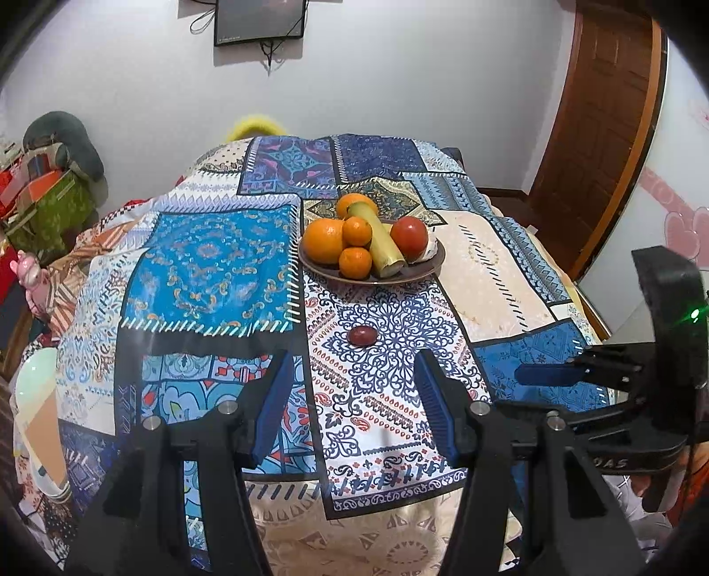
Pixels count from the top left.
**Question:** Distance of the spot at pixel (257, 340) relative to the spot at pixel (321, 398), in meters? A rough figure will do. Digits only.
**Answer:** 0.09

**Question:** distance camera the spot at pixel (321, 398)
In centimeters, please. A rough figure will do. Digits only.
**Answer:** 22

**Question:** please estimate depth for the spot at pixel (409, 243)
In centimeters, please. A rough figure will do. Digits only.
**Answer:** 32

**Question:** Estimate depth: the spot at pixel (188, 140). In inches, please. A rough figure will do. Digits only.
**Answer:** 40

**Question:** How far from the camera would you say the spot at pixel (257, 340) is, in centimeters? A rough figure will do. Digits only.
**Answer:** 26

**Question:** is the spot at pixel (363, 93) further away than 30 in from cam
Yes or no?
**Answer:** Yes

